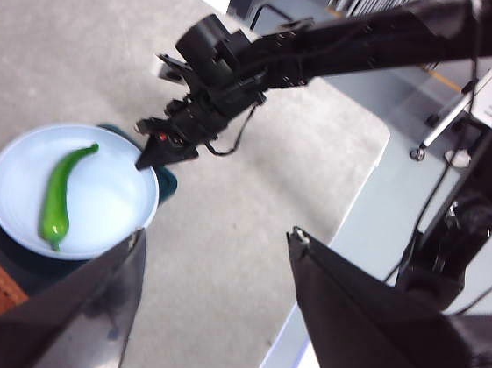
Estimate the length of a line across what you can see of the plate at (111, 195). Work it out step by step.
Actual size ≈ 20.8 cm
Edge pixels: (3, 228), (137, 149)
Size in the image = √((137 - 3)² + (228 - 149)²) = 156 px
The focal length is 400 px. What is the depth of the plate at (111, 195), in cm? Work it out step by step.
Distance from the camera = focal length × actual size / size in the image = 400 × 20.8 / 156 = 53.3 cm
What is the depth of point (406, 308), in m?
0.067
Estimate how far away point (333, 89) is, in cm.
96.2
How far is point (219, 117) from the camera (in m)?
0.493
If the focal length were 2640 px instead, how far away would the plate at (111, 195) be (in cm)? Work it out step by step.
Distance from the camera = focal length × actual size / size in the image = 2640 × 20.8 / 156 = 352.0 cm
